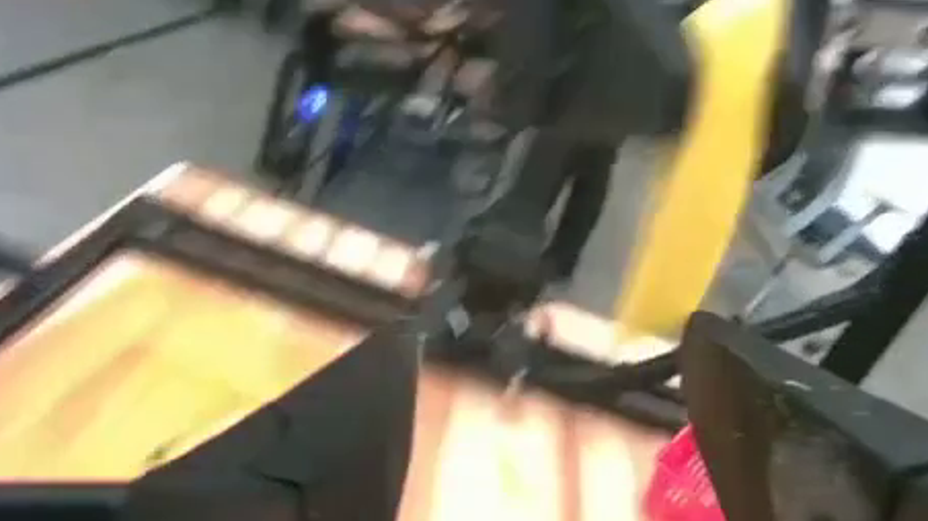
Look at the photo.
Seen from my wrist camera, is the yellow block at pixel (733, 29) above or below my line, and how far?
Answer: 4.9 centimeters up.
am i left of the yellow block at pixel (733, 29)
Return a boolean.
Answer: True
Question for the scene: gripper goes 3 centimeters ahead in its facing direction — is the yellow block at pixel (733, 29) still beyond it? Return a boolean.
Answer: False
